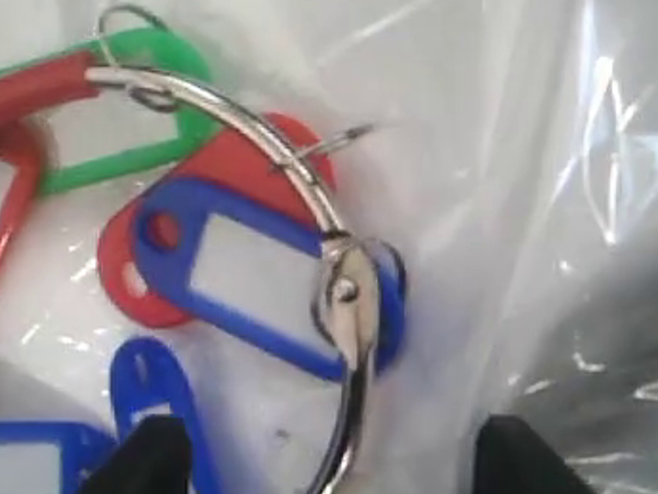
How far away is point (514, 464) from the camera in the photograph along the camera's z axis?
0.101 metres

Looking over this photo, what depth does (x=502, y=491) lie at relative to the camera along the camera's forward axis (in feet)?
0.331

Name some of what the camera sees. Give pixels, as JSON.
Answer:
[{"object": "big metal ring", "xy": [351, 306]}]

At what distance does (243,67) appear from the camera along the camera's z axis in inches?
6.36

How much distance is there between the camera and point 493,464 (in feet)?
0.346

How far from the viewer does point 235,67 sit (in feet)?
0.530

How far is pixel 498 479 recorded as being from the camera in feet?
0.337
